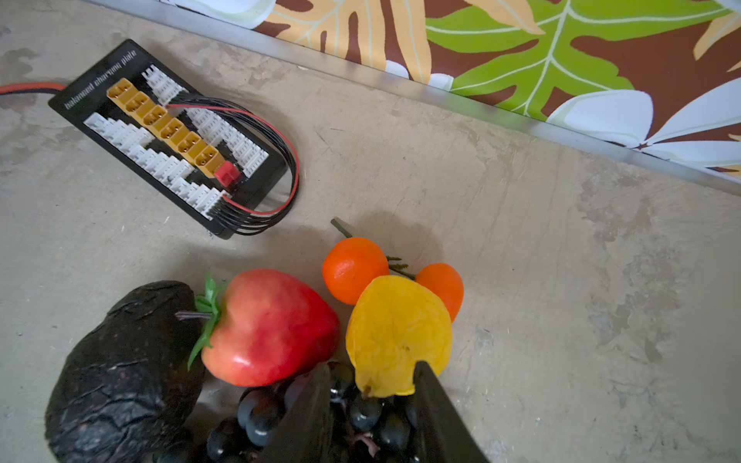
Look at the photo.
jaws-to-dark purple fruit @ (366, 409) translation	left 2 millimeters; down 46 millimeters; forward 18 millimeters
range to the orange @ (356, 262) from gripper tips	73 millimeters
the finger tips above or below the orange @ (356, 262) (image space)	below
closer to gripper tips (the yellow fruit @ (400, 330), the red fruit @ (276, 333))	the yellow fruit
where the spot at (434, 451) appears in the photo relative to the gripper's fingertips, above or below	below
